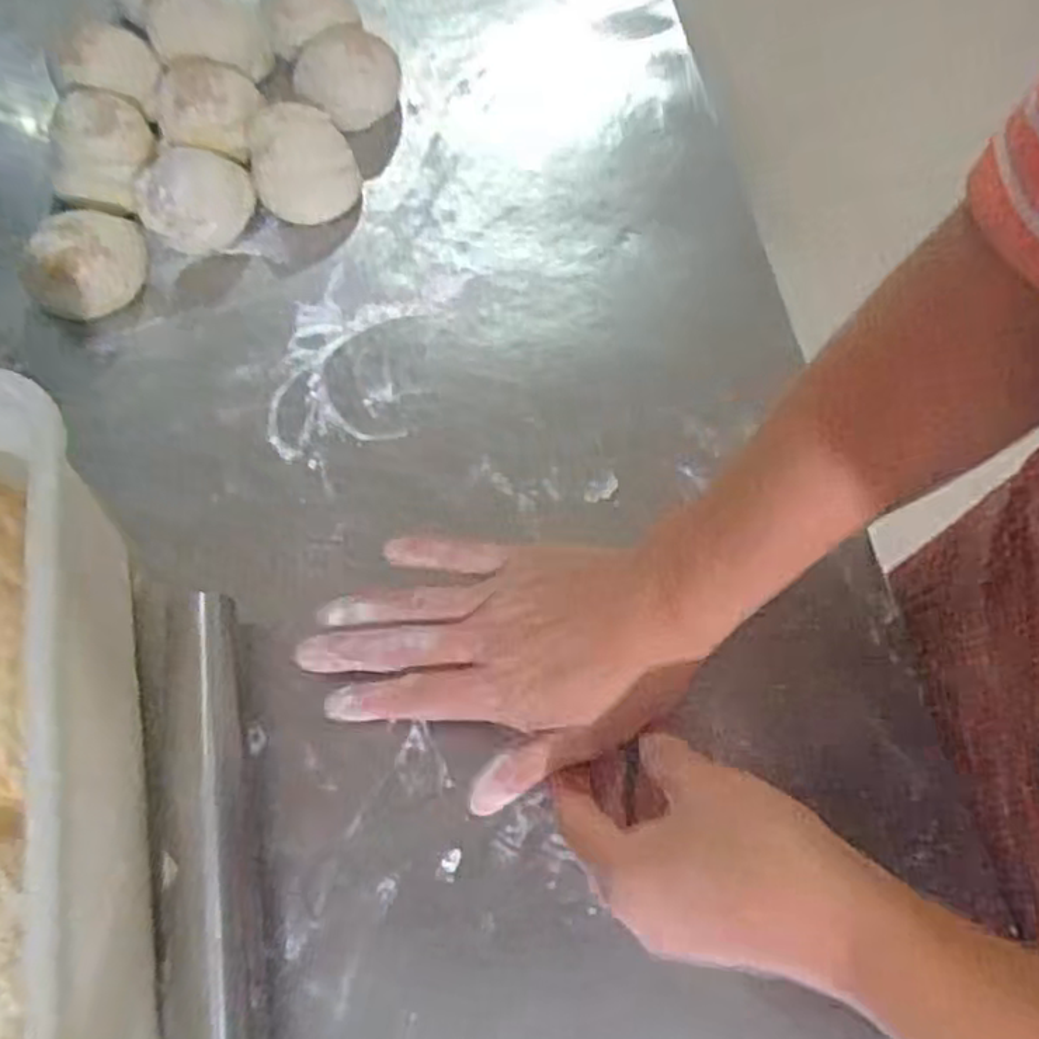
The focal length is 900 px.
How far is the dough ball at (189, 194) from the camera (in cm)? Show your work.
Edges: (135, 201), (256, 201)
Physical size ≈ 7.0 cm
Size in the image = 256 − 135 = 121 px
Distance from the camera = focal length × physical size / size in the image = 900 × 7.0 / 121 = 52.1 cm
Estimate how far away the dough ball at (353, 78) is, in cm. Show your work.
Edges: (292, 75), (401, 75)
Physical size ≈ 6.8 cm
Size in the image = 401 − 292 = 109 px
Distance from the camera = focal length × physical size / size in the image = 900 × 6.8 / 109 = 56.1 cm
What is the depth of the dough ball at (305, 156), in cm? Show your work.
Edges: (305, 103), (305, 227)
Physical size ≈ 7.2 cm
Size in the image = 227 − 103 = 124 px
Distance from the camera = focal length × physical size / size in the image = 900 × 7.2 / 124 = 52.3 cm
